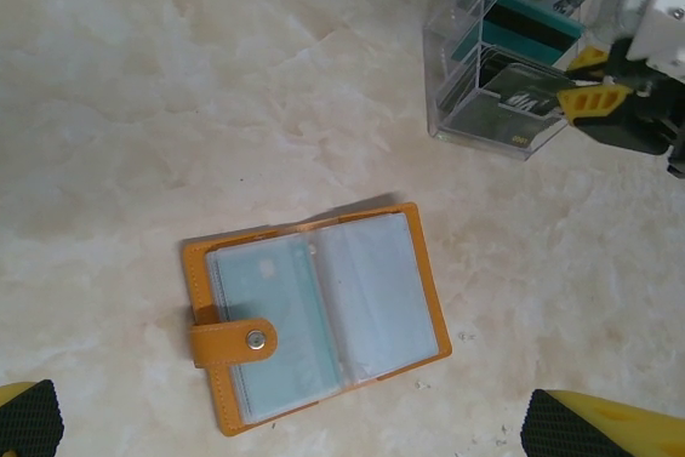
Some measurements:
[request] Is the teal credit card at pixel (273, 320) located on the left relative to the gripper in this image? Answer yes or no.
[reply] Yes
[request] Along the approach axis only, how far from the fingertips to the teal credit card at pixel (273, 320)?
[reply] Approximately 148 mm
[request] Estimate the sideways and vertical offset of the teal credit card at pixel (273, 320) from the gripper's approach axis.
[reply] 11 mm to the left; 86 mm down
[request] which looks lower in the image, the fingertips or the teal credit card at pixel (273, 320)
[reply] The fingertips
